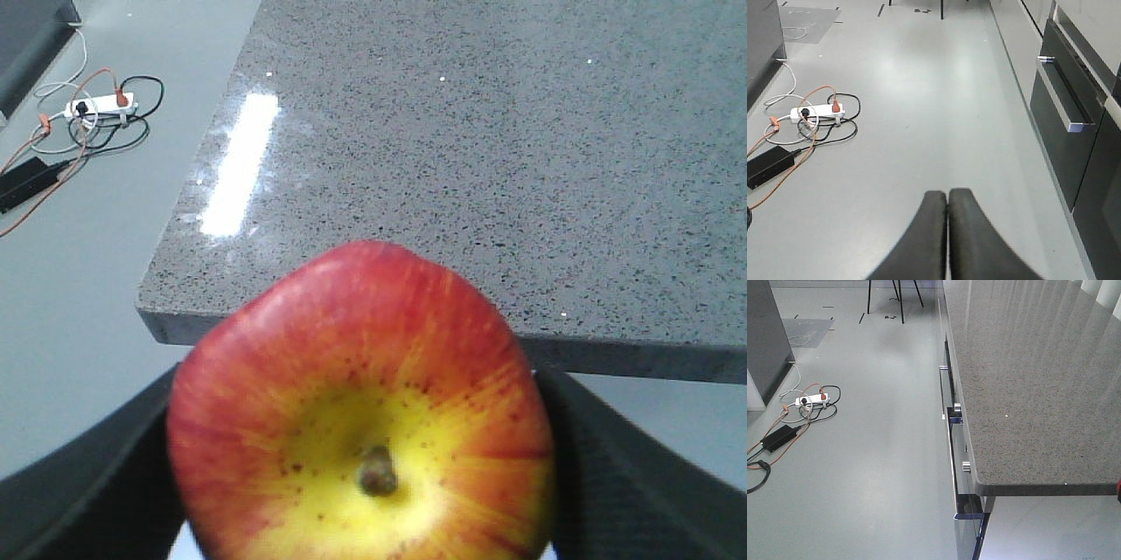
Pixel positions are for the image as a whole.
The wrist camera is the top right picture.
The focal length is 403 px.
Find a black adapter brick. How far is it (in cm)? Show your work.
Pixel: (767, 166)
Edge pixels: (758, 155), (771, 177)
Span in the image = √((771 − 758)² + (177 − 155)²) = 26 px
Actual span ≈ 9.5 cm
Depth = focal length × actual span / span in the image = 403 × 9.5 / 26 = 147.2 cm
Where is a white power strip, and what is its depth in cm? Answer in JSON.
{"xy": [813, 111], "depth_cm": 172.4}
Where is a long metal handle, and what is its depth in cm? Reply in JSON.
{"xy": [1056, 96], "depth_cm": 123.9}
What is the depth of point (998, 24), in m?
2.685
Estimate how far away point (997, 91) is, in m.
2.058
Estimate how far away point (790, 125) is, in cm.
168.3
